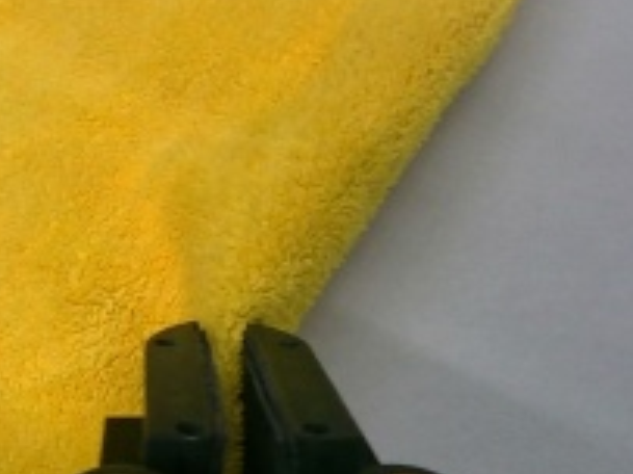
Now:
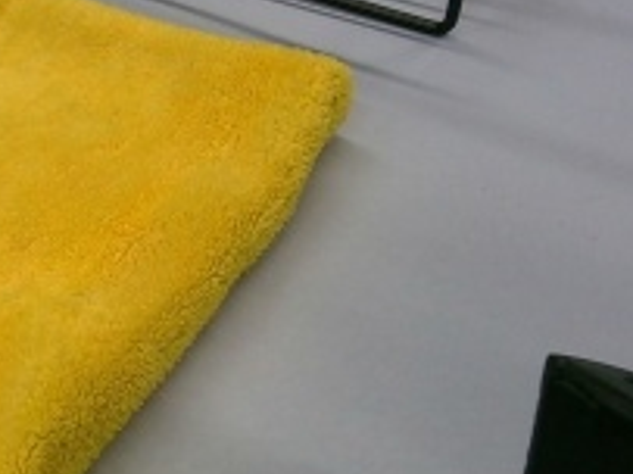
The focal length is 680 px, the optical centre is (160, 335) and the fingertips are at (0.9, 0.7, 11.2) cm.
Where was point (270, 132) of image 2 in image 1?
out of view
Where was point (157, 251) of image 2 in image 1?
[355, 61]
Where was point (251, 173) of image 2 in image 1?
out of view
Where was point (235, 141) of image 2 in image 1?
out of view
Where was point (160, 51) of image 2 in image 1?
out of view
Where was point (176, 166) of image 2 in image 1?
out of view
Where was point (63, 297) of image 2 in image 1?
[241, 140]
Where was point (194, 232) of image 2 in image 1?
[407, 36]
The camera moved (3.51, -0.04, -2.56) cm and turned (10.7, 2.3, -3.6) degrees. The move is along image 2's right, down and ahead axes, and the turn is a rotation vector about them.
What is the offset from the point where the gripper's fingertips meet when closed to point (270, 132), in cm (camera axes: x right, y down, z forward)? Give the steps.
Same point in image 1: out of view, so can't triangulate
Depth ≈ 17.8 cm
Right of the camera = (x - centre x) · depth / focal length = (270 - 160) · 17.8 / 680 = 2.9 cm
Down from the camera = (y - centre y) · depth / focal length = (132 - 335) · 17.8 / 680 = -5.3 cm
Offset = (right, down, depth) - fingertips = (2.9, -5.3, 17.8) - (0.9, 0.7, 11.2) = (2.0, -6.0, 6.6) cm
Between the fingers? no
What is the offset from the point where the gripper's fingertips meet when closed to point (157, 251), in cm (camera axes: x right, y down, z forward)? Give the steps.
Same point in image 1: (355, 61)
Lens distortion: small
Corrected for the turn = (355, 61) rotated by (-10.7, -2.3, 3.6) degrees = (328, 213)
Parallax in x = 328 - 157 = 171 px
Pixels from centre = 328 - 160 = 168 px
Depth = (focal length · move right - pixels from centre · move ahead) / parallax = (680 · 3.51 - 168 · (-2.56)) / 171 = (2386.8 - (-430.08)) / 171 = 2816.88 / 171 = 16.5 cm
Right of the camera = (x - centre x) · depth / focal length = (157 - 160) · 16.5 / 680 = -0.1 cm
Down from the camera = (y - centre y) · depth / focal length = (251 - 335) · 16.5 / 680 = -2.0 cm
Offset = (right, down, depth) - fingertips = (-0.1, -2.0, 16.5) - (0.9, 0.7, 11.2) = (-1.0, -2.7, 5.3) cm
Between the fingers? no
